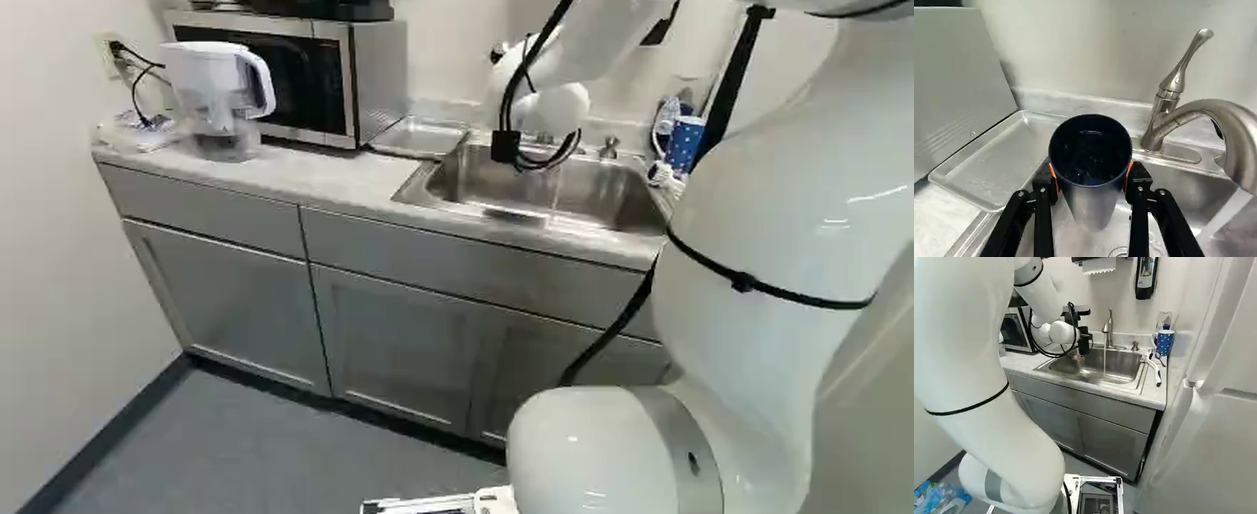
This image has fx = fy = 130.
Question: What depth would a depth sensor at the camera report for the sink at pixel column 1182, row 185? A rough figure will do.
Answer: 343 millimetres, roughly.

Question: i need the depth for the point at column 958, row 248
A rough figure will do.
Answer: Looks like 196 millimetres.

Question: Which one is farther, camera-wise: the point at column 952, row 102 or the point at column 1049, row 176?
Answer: the point at column 952, row 102

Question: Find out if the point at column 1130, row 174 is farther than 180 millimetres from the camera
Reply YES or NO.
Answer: NO

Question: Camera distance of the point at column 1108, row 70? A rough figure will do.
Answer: Estimated at 376 millimetres.

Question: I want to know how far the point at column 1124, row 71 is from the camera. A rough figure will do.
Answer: The camera is 366 millimetres from the point at column 1124, row 71.

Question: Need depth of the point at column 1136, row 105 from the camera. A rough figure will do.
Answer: 394 millimetres.

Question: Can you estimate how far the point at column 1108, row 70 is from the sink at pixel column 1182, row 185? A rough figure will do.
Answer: Around 381 millimetres.

